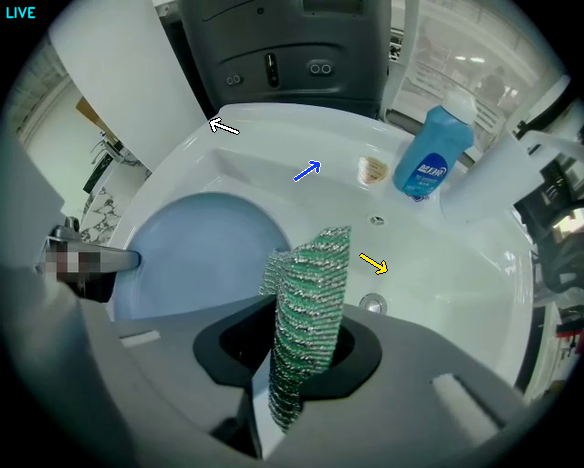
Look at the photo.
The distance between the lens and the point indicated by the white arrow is 21.4 cm.
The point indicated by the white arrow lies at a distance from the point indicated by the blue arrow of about 24.6 cm.
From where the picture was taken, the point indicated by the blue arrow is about 15.7 cm away.
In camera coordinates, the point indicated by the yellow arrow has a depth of 21.2 cm.
